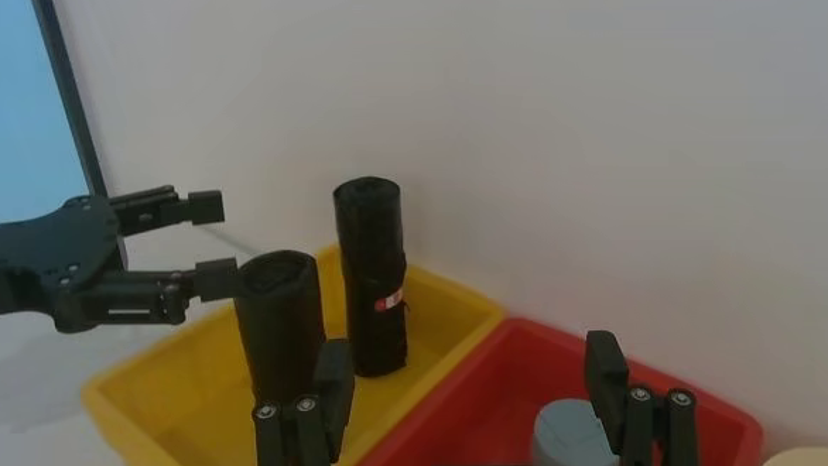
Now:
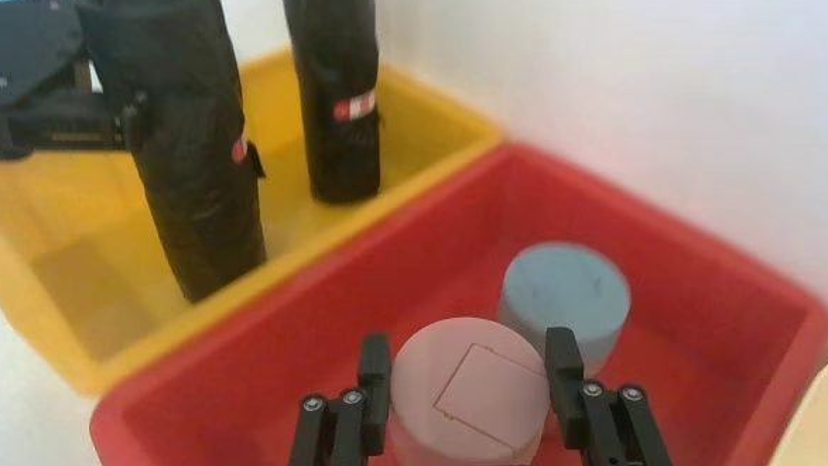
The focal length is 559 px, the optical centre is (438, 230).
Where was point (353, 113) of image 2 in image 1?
[388, 306]
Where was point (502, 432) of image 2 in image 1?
out of view
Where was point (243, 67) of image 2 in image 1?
hidden
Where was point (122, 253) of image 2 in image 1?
[206, 438]
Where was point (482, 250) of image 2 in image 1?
[498, 403]
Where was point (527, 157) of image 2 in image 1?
[526, 328]
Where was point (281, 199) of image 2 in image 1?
hidden
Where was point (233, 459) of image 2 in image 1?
out of view
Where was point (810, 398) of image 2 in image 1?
out of view
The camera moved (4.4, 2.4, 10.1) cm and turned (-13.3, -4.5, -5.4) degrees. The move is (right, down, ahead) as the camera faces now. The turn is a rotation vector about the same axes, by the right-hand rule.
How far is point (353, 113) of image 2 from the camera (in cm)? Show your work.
In image 1: (388, 306)
Lens distortion: small
With the camera's turn undone = (388, 306) rotated by (13.3, 4.5, 5.4) degrees = (432, 173)
Disparity in x = 432 − 353 = 79 px
Pixels from centre = 432 − 438 = -6 px
Depth = (focal length × move right − pixels from centre × move ahead) ÷ disparity = (559 × 4.4 − (-6) × 10.1) ÷ 79 = (2459.6 − (-60.6)) ÷ 79 = 2520.2 ÷ 79 = 31.9 cm
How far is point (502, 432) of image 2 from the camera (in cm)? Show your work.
In image 1: out of view, so can't triangulate
Depth ≈ 14.6 cm
